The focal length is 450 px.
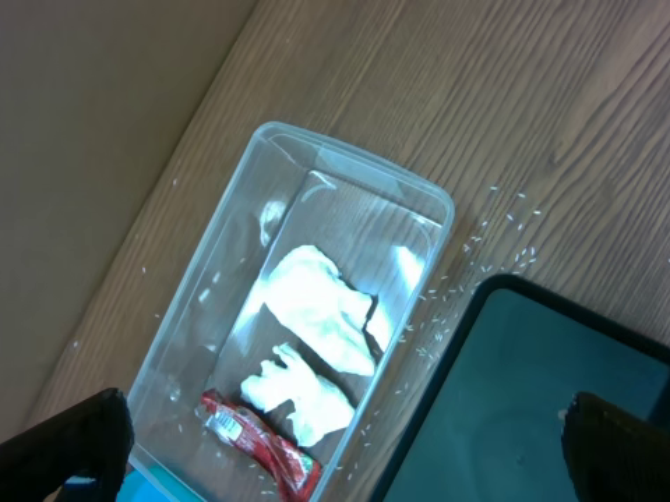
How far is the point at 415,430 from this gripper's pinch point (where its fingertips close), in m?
0.340

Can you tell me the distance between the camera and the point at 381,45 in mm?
469

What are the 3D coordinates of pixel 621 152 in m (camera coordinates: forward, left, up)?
(0.380, -0.246, 0.084)

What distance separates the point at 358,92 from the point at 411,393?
1.000 feet

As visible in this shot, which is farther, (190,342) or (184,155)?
(184,155)

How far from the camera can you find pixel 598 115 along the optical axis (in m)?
0.390

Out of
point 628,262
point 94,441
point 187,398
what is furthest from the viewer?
point 187,398

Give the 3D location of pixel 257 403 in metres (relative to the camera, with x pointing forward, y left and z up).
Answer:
(0.451, 0.077, -0.152)

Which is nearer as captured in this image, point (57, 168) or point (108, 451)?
point (108, 451)

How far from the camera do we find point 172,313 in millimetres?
391

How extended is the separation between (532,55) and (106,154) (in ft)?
1.420

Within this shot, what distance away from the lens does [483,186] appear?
0.415 meters

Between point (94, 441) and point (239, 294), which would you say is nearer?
point (94, 441)

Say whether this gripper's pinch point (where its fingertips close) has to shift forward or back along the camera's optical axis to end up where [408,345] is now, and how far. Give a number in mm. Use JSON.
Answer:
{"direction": "forward", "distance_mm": 324}

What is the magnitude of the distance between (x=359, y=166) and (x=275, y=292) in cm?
14.7

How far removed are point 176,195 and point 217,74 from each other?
0.152m

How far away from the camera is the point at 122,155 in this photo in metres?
0.488

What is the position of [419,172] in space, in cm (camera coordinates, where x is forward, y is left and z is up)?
(43.8, -8.2, 7.6)

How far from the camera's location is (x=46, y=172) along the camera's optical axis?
0.428 metres

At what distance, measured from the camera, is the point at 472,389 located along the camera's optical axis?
1.281ft

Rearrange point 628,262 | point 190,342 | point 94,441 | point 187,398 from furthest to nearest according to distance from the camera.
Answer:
point 187,398 > point 190,342 > point 628,262 > point 94,441

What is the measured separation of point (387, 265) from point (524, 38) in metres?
0.251

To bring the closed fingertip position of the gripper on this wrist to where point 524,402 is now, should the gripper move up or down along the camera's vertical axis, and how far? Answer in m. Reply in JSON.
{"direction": "down", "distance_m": 0.093}

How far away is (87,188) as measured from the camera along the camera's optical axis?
473 mm

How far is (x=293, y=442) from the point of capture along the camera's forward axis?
0.437 m

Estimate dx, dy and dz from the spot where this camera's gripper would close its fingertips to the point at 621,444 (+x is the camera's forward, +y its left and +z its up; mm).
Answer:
(-20, -46, 2)

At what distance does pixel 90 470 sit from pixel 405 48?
0.466 m
